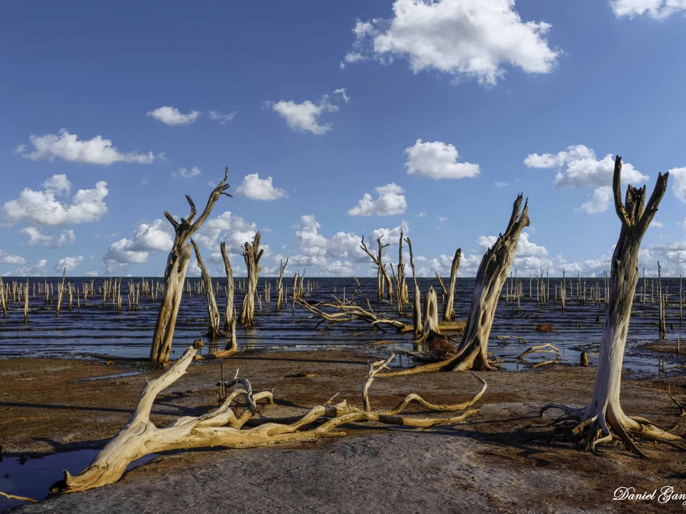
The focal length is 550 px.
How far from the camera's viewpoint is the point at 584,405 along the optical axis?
8.77 m

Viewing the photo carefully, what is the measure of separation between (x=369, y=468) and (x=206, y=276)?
1613 cm

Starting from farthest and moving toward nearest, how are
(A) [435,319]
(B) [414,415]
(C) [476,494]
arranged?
1. (A) [435,319]
2. (B) [414,415]
3. (C) [476,494]

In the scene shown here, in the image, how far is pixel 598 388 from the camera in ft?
20.5

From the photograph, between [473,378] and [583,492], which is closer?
[583,492]

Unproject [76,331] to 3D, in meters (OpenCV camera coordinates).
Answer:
(-12.87, 3.61, 26.24)

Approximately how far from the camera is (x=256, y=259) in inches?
1025

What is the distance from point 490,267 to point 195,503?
9.56 meters

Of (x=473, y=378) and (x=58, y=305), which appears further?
(x=58, y=305)

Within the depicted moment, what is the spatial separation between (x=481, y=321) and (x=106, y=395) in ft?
26.2

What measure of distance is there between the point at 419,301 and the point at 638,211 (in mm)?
15709

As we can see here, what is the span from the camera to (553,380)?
11.3 meters

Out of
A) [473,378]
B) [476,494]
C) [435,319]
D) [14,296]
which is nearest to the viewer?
[476,494]

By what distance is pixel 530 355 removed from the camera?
668 inches

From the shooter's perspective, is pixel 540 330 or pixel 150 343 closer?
pixel 150 343

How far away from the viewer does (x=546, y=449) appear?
6165 millimetres

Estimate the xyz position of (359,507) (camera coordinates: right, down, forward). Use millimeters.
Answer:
(135, 2069, 4510)

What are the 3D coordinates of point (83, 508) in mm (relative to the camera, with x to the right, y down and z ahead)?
(-2123, 2057, 4439)

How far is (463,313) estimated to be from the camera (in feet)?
121

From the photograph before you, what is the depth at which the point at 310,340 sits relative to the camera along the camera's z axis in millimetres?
21889

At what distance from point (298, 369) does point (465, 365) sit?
395 cm

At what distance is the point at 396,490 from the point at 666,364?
11843 millimetres

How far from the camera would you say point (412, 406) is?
28.4 ft
